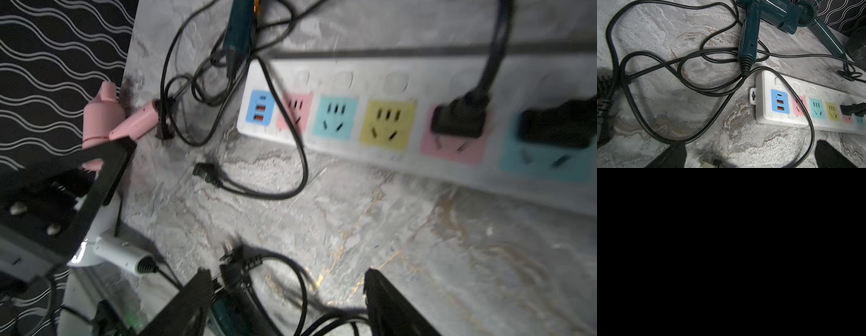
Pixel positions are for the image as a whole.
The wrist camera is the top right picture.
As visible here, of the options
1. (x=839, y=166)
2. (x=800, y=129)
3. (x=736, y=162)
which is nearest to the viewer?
(x=839, y=166)

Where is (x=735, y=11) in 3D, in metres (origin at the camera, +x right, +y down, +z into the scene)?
(0.011, -0.152, 0.299)

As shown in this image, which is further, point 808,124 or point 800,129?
point 800,129

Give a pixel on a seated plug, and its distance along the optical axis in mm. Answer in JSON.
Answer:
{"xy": [853, 109], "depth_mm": 251}

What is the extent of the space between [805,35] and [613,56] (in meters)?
0.41

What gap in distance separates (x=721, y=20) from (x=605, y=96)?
8.04 inches

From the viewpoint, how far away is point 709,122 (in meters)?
0.20

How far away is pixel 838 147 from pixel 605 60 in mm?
400

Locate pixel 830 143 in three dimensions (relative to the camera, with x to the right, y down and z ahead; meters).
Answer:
(0.196, 0.109, 0.257)

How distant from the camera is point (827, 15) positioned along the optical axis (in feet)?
1.50

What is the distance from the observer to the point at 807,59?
0.33 metres

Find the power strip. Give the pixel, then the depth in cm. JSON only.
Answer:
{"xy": [813, 104], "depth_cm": 23.9}

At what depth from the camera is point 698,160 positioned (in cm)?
18.2

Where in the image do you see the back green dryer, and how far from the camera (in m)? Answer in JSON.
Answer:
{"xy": [826, 36], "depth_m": 0.349}

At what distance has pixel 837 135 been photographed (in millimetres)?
271

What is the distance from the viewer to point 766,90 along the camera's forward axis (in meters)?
0.21

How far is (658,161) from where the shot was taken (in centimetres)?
8.5

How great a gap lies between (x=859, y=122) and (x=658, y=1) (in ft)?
1.46

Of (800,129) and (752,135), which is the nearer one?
(752,135)

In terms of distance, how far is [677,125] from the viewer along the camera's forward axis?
188 mm
